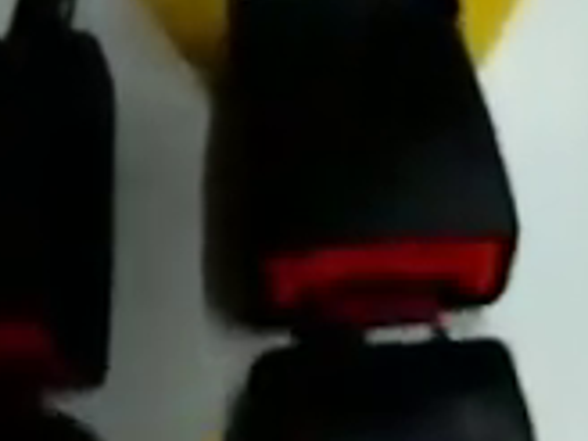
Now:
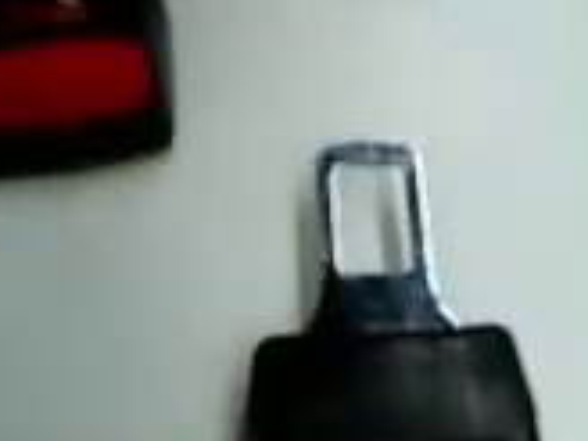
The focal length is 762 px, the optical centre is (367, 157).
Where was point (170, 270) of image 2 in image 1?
out of view
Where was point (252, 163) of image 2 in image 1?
out of view
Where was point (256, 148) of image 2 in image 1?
out of view
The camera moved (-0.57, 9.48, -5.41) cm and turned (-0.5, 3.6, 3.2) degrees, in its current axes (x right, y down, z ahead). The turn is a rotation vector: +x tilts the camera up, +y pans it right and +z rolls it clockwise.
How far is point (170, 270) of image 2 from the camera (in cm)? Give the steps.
Match in image 1: out of view, so can't triangulate
Estimated depth ≈ 15.5 cm
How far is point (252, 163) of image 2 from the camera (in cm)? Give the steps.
Match in image 1: out of view, so can't triangulate
Estimated depth ≈ 16.9 cm
